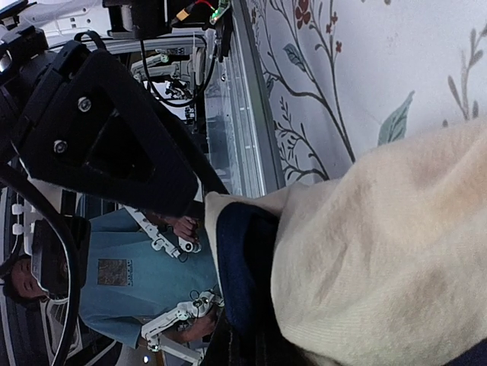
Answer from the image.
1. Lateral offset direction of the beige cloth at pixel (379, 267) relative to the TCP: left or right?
Right, no doubt.
